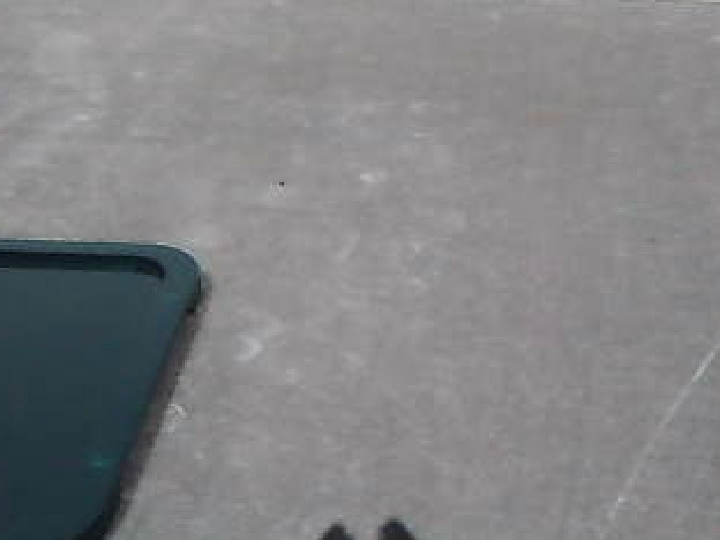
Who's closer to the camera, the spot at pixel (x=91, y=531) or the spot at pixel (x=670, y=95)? spot at pixel (x=91, y=531)
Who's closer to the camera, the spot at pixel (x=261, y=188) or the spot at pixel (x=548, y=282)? spot at pixel (x=548, y=282)
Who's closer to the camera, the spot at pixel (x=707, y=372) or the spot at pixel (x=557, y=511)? spot at pixel (x=557, y=511)
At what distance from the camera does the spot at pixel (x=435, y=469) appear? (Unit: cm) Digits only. 30.1
